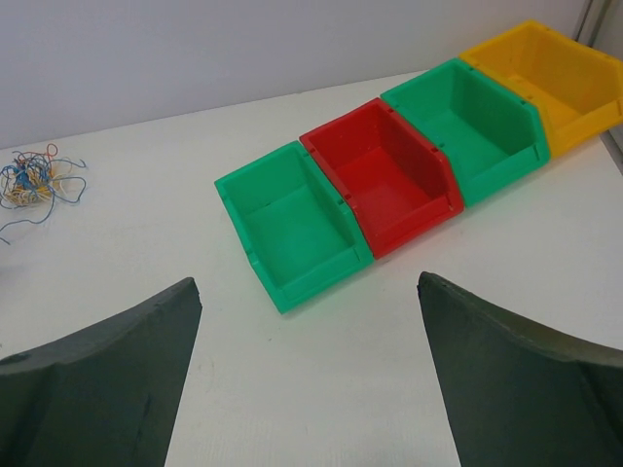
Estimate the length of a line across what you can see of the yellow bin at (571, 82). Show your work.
Actual span: about 18.0 cm
Edge pixels: (512, 29), (606, 129)
Apparent span = sqrt((606 - 512)^2 + (129 - 29)^2) = 137 px
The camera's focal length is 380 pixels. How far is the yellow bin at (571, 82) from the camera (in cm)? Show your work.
Distance from the camera = focal length * actual span / apparent span = 380 * 18.0 / 137 = 49.9 cm
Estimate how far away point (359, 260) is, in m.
0.419
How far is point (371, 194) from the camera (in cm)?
50.3
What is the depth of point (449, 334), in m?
0.118
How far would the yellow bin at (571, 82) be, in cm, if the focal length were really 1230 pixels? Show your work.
Distance from the camera = focal length * actual span / apparent span = 1230 * 18.0 / 137 = 161.6 cm
